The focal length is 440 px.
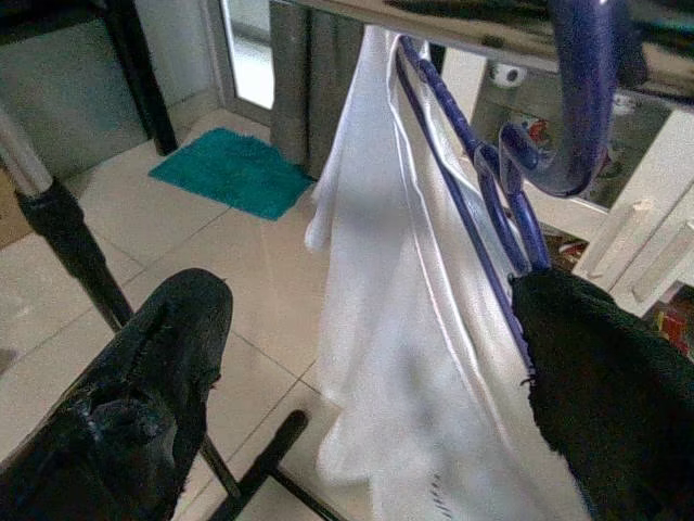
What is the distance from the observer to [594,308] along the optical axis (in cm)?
7.7

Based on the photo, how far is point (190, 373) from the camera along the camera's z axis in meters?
0.076

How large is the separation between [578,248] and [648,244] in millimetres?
124

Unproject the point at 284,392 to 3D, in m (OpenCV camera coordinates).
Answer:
(-0.129, 0.293, 0.935)

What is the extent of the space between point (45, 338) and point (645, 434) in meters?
1.251

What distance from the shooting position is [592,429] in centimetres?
7.3

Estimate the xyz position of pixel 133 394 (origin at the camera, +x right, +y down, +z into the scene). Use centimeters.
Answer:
(-3.1, 2.0, 6.3)

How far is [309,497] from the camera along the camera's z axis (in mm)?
808

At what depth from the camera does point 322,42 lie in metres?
0.936

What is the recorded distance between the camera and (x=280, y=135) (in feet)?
3.877

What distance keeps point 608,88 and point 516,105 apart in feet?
2.141

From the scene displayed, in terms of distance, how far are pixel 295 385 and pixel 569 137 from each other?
92.4 centimetres

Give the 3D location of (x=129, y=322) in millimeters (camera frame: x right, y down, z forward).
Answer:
(-38, 12, 76)

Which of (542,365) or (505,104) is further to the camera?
(505,104)

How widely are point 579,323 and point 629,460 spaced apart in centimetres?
2.2

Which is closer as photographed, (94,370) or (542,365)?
(94,370)

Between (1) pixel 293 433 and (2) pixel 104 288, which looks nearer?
(2) pixel 104 288

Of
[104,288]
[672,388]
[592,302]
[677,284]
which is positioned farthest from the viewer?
[677,284]

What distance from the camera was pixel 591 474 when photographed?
75 mm

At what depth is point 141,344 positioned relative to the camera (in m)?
0.069

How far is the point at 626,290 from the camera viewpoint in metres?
0.636

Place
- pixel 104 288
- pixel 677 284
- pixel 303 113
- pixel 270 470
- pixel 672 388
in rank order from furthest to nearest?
pixel 303 113
pixel 270 470
pixel 677 284
pixel 104 288
pixel 672 388

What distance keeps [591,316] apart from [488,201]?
0.086m
